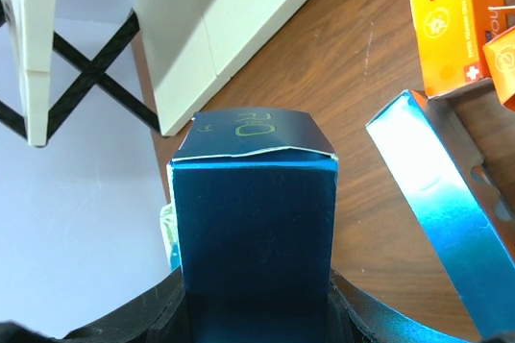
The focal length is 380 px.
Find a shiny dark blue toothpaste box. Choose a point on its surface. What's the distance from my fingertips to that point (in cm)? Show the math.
Where the fingertips would meet: pixel (258, 262), depth ≈ 14.9 cm
Shiny dark blue toothpaste box: pixel (255, 203), depth ≈ 8.9 cm
Ahead = object depth - fingertip depth = 8.9 - 14.9 = -6.0 cm
Right of the fingertips ≈ 0.0 cm
Down from the fingertips ≈ -2.1 cm
Distance = sqrt(ahead^2 + right^2 + down^2) = sqrt((-6.0)^2 + 0.0^2 + (-2.1)^2) = 6.4 cm
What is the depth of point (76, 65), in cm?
61.3
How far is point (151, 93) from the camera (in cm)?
76.0
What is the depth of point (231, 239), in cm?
9.4
